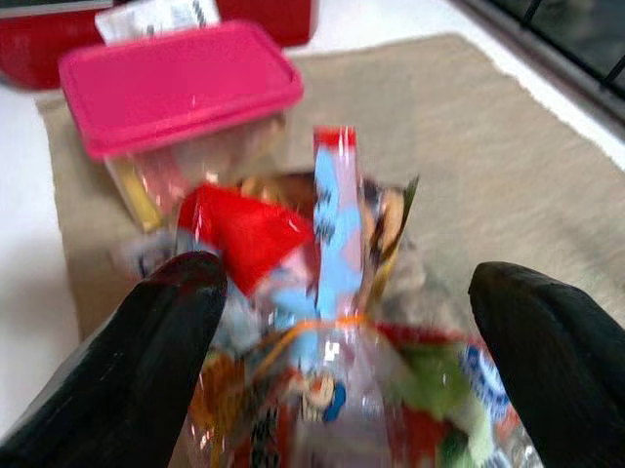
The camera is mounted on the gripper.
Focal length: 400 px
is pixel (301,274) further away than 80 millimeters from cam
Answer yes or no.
Yes.
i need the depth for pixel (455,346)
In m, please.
Approx. 0.117 meters.
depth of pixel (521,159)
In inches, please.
Approx. 10.0 inches.
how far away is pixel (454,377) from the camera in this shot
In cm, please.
Approx. 11.1 centimeters.
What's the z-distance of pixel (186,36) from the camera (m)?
Approx. 0.204 meters.
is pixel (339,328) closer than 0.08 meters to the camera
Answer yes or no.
No.
